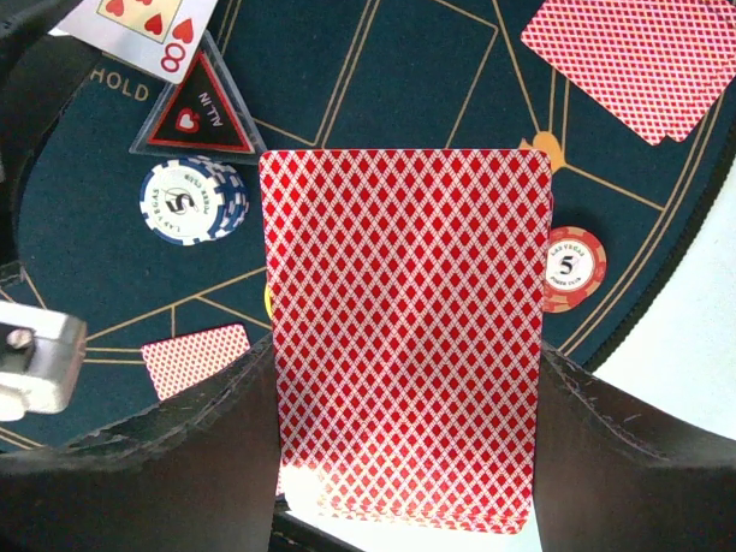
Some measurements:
Q1. ok so point (550, 469) and point (557, 184), which one is further away from the camera in this shot
A1. I think point (557, 184).

Q2. How distant is point (606, 89) from point (340, 187) (centimetres)?
A2. I'd say 19.8 cm.

Q3. In this picture, how far from the camera is point (695, 126) (centimetres)?
A3. That's 24.8 cm.

Q4. does the camera sit more than 5.3 cm from point (340, 187)
True or false?
A4. true

Q5. Guess how far point (491, 229) is from the lens. Use centimetres.
A5. Roughly 10.9 cm from the viewpoint.

Q6. What is the depth value of point (456, 16) (centimetres)?
A6. That's 25.0 cm.

Q7. distance camera point (606, 89)
Use centimetres.
A7. Maybe 24.9 cm.

